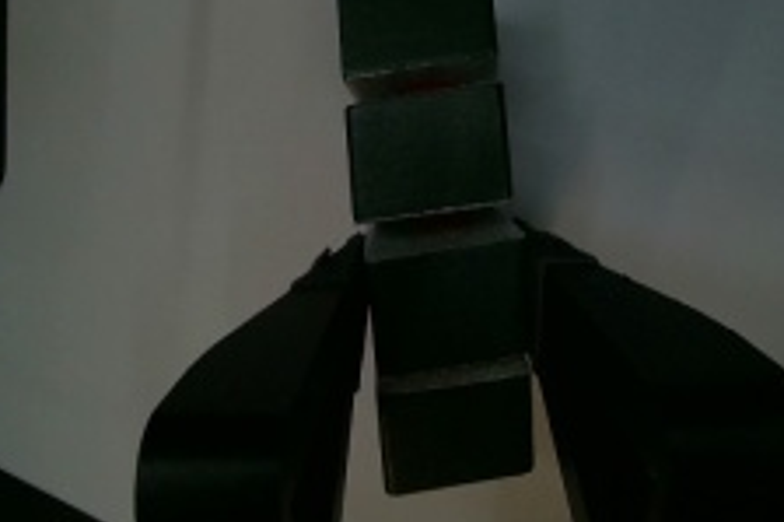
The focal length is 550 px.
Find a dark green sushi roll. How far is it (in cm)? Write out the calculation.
Location: (425, 134)
Edges: (351, 162), (507, 141)
Size in the image = √((507 - 351)² + (162 - 141)²) = 157 px
Real size ≈ 3.2 cm
Distance = focal length × real size / size in the image = 550 × 3.2 / 157 = 11.2 cm
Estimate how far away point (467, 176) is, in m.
0.111
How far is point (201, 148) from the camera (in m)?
0.197
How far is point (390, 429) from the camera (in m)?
0.108
